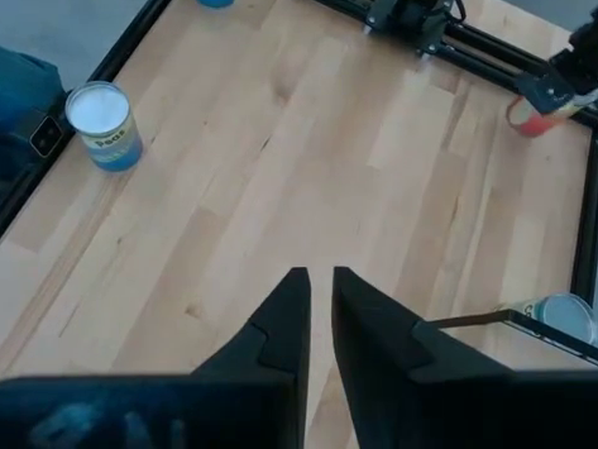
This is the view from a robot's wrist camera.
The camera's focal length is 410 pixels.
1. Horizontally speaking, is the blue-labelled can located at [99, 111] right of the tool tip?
Nope.
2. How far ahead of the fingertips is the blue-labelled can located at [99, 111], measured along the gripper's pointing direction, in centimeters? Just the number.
37.7
